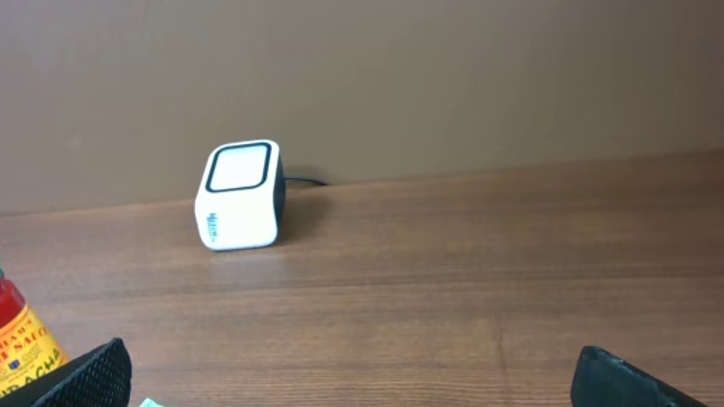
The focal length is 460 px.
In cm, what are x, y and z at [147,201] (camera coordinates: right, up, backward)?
(-32.2, 0.3, -68.0)

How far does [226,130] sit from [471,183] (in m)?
0.334

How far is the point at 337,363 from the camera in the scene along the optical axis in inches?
13.60

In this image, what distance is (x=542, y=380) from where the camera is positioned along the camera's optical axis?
309mm

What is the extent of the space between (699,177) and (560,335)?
0.334 meters

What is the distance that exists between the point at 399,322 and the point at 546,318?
115 millimetres

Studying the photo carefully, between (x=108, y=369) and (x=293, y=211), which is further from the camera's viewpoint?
(x=293, y=211)

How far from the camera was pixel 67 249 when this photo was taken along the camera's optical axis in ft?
1.864

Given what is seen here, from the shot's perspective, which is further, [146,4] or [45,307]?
[146,4]

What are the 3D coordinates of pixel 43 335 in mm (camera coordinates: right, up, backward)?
(-179, -74, -253)

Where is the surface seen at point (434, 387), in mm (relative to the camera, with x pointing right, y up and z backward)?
(50, -126, -315)

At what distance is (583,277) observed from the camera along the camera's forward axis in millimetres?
399

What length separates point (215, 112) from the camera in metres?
0.610

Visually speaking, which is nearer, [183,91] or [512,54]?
[512,54]

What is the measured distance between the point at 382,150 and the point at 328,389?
36.3 centimetres

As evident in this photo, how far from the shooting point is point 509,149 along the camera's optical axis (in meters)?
0.608

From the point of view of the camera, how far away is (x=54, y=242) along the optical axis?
59.4cm

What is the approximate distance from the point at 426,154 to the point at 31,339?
481 mm

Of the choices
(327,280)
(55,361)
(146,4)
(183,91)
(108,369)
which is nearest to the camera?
(108,369)

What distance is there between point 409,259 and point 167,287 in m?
0.248

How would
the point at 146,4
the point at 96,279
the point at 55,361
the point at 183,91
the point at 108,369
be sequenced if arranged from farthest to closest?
the point at 183,91
the point at 146,4
the point at 96,279
the point at 55,361
the point at 108,369

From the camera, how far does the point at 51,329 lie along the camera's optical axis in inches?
16.73

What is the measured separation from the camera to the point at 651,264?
15.90 inches
